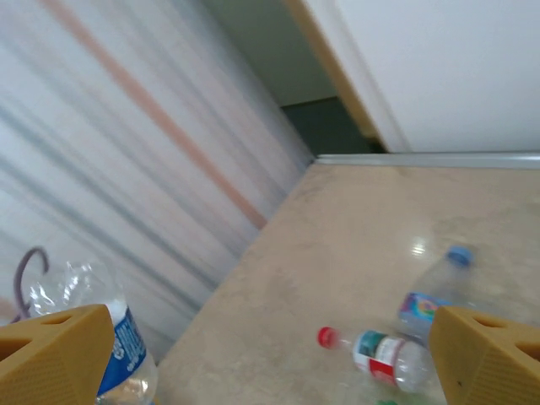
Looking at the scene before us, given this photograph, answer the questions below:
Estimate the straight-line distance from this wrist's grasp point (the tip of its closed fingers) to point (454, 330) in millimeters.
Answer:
47

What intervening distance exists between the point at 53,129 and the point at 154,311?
49.0 cm

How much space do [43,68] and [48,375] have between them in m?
0.791

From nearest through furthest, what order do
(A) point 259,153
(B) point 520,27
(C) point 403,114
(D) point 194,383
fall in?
(B) point 520,27
(D) point 194,383
(C) point 403,114
(A) point 259,153

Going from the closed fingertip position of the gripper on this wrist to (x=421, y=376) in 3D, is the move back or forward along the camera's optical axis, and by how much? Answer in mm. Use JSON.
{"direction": "forward", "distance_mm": 315}

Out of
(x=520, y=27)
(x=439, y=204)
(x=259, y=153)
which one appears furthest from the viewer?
(x=259, y=153)

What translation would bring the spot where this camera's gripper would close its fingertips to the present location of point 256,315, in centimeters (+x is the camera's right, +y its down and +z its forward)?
(-2.6, 21.3, 62.0)

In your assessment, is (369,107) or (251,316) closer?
(251,316)

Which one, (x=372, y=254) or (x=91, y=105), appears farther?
(x=91, y=105)

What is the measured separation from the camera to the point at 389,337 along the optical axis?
445mm

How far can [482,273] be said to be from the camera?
0.485 meters

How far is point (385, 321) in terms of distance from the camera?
52.6cm

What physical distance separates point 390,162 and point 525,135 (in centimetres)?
25.8

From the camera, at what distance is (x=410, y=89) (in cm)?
71.2

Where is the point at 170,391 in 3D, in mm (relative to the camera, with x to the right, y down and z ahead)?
(-212, 415, 714)

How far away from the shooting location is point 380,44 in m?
0.671

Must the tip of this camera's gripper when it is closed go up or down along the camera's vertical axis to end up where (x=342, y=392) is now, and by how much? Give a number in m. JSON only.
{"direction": "down", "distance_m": 0.249}

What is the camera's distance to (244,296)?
780 mm

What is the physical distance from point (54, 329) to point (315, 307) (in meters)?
0.597

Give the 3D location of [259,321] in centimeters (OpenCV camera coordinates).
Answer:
(-1.8, 25.4, 69.3)

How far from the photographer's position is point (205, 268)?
0.919 meters

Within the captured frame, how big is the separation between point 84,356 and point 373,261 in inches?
23.48

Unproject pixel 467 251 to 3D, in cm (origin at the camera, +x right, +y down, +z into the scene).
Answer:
(29.7, 7.7, 49.3)

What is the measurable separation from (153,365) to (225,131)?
709 mm

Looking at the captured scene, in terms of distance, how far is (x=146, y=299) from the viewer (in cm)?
83.7

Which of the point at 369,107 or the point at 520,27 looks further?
the point at 369,107

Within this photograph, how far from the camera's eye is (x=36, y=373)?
0.066 meters
